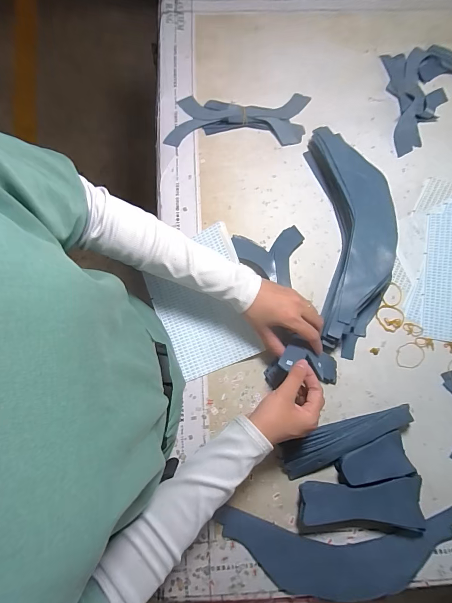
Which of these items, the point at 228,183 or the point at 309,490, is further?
the point at 228,183

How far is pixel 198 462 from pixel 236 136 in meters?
0.505

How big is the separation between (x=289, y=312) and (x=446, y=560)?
0.382 m

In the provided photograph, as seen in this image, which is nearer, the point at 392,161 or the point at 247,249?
the point at 247,249

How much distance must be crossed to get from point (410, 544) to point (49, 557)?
456 mm

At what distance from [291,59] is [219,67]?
0.136 metres

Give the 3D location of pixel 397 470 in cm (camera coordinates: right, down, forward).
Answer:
(22.2, 21.9, 41.8)

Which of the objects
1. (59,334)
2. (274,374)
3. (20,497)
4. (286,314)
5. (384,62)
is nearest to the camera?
(20,497)

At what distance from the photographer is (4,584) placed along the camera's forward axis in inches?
5.53

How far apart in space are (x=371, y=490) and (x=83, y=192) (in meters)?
0.497

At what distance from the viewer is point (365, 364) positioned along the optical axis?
0.477m

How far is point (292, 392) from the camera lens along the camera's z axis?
0.372 m

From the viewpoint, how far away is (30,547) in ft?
0.493

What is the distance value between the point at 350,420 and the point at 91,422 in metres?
0.375

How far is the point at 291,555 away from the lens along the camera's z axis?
407 mm

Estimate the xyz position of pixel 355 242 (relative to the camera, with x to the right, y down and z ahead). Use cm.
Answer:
(18.6, -8.4, 46.4)

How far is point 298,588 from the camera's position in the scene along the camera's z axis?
0.400 meters

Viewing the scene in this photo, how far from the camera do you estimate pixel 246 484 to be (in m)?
0.439

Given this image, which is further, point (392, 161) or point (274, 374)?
point (392, 161)

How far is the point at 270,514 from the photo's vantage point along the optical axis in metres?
0.429

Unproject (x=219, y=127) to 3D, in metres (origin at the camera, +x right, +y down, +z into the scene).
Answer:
(-0.012, -0.298, 0.554)

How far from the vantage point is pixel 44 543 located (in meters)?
0.154

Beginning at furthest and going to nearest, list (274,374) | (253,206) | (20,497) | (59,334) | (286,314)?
(253,206) > (274,374) > (286,314) > (59,334) > (20,497)
